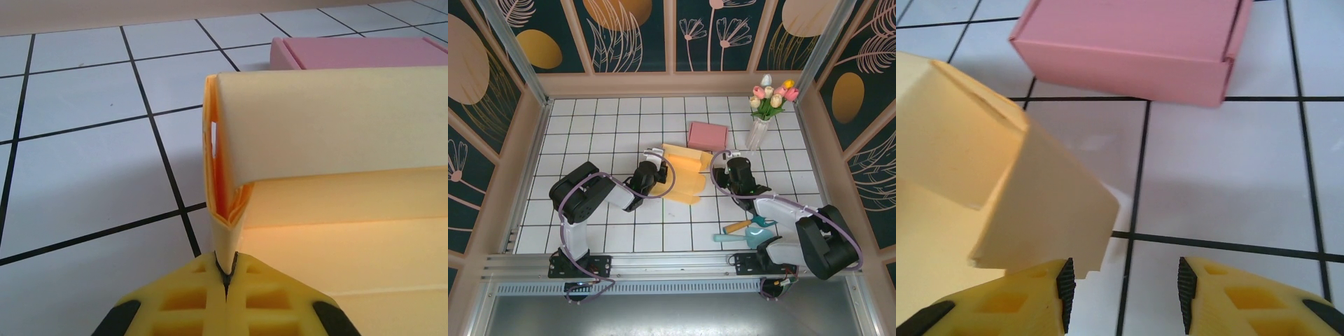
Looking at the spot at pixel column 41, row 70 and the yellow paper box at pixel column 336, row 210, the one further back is the spot at pixel column 41, row 70.
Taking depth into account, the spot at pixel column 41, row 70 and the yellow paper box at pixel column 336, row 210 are 29.5 centimeters apart.
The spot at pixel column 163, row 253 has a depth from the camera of 14.9 centimeters.
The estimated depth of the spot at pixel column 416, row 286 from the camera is 14.0 centimeters.
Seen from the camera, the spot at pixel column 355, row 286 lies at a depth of 13.9 centimeters.
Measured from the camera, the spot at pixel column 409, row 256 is 15.0 centimeters away.
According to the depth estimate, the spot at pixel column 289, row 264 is 14.5 centimeters from the camera.
